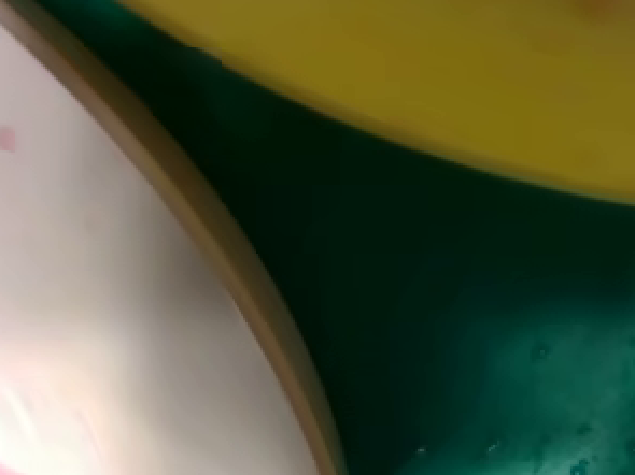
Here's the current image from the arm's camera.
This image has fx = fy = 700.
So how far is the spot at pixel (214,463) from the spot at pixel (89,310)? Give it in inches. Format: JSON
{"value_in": 1.1}
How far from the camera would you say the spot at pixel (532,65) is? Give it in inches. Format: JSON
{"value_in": 2.7}
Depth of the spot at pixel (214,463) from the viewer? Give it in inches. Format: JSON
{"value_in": 3.8}
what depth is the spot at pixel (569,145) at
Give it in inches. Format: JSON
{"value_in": 2.8}
